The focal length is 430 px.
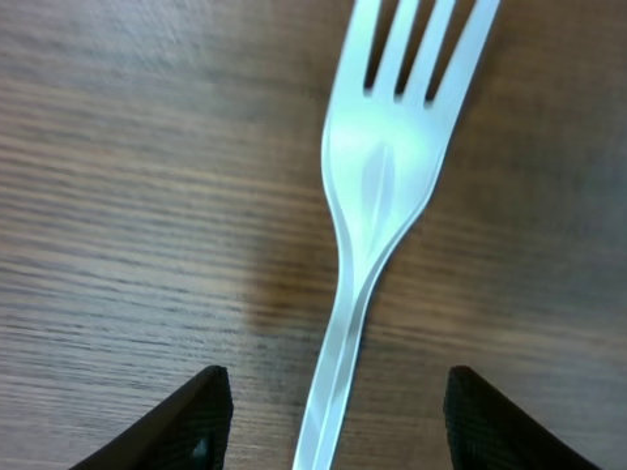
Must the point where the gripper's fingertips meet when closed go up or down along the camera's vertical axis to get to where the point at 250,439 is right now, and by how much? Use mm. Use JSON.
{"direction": "down", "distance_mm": 27}

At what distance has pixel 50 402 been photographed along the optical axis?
0.413ft

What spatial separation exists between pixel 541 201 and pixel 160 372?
0.109 meters

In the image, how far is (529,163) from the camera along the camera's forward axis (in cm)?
9.2

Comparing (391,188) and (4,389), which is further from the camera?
(4,389)

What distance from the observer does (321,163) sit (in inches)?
3.76

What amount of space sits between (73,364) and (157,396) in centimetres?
2.4

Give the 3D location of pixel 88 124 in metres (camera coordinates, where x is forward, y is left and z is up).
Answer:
(0.096, 0.049, 0.024)

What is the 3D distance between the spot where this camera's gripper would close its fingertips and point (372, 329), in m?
0.021

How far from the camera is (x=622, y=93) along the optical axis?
8.5cm

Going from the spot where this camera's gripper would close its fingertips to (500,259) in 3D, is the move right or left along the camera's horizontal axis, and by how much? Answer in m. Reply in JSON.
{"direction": "right", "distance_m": 0.040}

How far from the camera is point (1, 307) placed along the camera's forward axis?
0.115 metres

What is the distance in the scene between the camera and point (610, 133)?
89 mm

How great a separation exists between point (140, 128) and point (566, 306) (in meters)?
0.111

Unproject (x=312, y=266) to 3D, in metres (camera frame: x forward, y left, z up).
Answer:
(0.105, 0.000, -0.008)

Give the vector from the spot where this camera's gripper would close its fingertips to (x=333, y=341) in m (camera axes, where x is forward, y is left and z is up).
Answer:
(0.015, 0.000, 0.006)

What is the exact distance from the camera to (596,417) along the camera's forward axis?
116 mm

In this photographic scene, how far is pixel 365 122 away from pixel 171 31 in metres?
0.044

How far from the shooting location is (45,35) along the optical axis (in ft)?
0.297

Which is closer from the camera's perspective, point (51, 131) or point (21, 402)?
point (51, 131)

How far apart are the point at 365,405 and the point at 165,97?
0.094 meters

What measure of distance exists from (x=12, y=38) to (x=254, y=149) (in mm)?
54

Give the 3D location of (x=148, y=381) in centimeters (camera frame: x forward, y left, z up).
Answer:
(12.1, 4.6, -4.1)

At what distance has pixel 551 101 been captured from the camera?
0.087 m

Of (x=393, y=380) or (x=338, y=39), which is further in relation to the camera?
(x=393, y=380)
